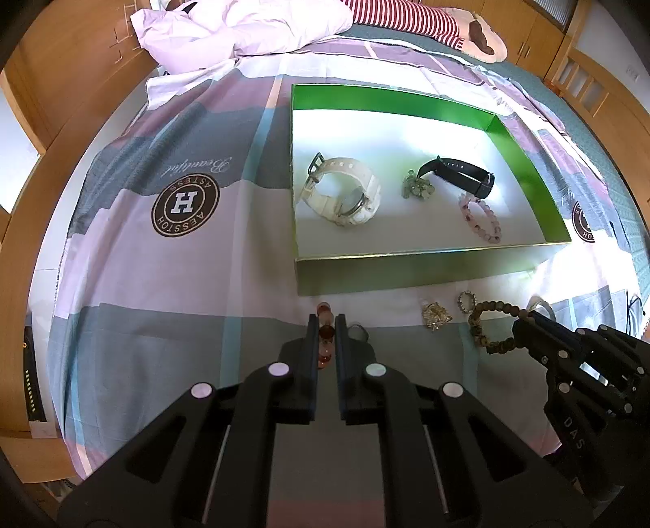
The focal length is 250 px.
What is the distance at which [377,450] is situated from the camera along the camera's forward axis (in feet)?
0.493

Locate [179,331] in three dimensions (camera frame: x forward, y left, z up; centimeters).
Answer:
(17.9, 12.2, -6.1)

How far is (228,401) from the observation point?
0.064 meters

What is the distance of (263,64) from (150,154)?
1.022 feet

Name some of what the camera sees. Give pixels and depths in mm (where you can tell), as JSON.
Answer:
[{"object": "bed", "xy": [162, 284], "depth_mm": 194}, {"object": "brown bracelet", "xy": [492, 325]}, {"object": "white watch", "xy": [345, 195]}, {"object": "box", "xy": [406, 269], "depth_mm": 164}]

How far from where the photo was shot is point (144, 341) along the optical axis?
170 millimetres

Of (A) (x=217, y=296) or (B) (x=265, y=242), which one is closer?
(A) (x=217, y=296)

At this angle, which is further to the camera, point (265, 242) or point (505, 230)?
point (505, 230)

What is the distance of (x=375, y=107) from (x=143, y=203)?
29.2 centimetres

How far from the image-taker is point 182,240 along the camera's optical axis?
0.700 feet

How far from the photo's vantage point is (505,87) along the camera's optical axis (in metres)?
0.489

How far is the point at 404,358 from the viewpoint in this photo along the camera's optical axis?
18.4 centimetres

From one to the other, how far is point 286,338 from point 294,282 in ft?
0.152

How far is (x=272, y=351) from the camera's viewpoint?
0.180 metres

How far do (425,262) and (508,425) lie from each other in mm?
198

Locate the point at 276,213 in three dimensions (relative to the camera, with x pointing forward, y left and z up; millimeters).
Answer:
(231, 46, 43)

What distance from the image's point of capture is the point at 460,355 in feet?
0.611

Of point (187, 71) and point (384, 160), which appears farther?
point (187, 71)
